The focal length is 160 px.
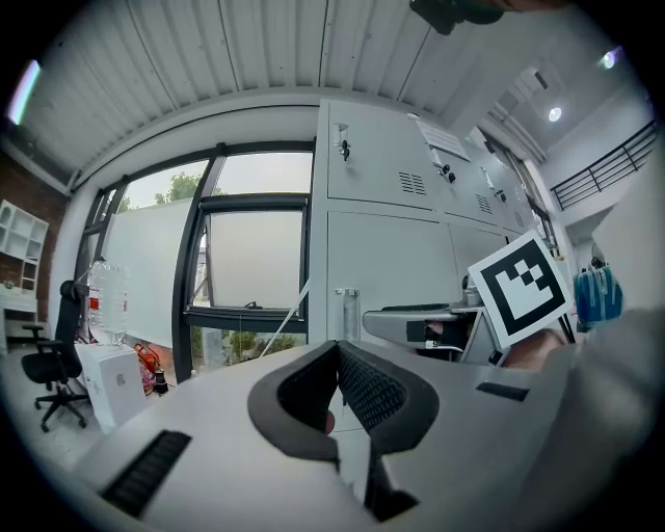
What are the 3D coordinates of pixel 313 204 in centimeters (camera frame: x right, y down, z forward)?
(-3.9, -11.7, 28.8)

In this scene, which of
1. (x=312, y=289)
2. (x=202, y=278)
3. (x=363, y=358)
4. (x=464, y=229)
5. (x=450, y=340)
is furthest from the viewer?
(x=202, y=278)

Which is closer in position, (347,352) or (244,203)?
(347,352)

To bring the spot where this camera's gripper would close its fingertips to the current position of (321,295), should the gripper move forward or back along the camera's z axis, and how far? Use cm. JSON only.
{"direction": "forward", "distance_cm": 14.3}

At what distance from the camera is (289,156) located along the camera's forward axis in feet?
4.127

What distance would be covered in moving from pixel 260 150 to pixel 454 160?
1535 mm

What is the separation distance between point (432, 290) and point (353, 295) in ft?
0.536

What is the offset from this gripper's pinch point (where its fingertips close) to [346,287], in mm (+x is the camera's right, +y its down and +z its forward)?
(13, -16, 151)

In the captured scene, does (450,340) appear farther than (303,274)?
No

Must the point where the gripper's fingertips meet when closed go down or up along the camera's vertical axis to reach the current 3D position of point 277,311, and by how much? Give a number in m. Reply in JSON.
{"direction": "down", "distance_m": 0.231}

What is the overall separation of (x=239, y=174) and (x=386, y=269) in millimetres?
1527

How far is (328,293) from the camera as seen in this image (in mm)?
255

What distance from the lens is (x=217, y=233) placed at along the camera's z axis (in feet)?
3.478

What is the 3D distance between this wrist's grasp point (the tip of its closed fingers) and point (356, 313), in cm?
14.9

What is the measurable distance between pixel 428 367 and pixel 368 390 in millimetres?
34

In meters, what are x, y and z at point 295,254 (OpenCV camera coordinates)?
(-0.277, -0.080, 1.115)

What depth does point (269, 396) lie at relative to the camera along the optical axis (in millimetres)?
49

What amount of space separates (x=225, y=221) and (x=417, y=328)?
138.3 cm

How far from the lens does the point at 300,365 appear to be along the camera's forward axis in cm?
7.4

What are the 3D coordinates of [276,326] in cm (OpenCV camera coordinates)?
(-33.5, 36.4, 85.9)

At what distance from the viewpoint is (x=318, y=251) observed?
268 mm

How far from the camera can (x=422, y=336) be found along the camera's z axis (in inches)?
4.85

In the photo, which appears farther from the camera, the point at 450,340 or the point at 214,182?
the point at 214,182

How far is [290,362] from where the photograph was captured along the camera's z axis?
0.078 meters

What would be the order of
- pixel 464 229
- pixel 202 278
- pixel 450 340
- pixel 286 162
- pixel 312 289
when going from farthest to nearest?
1. pixel 286 162
2. pixel 202 278
3. pixel 464 229
4. pixel 312 289
5. pixel 450 340

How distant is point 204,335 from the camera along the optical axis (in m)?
0.947

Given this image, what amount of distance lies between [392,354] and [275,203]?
1.174m
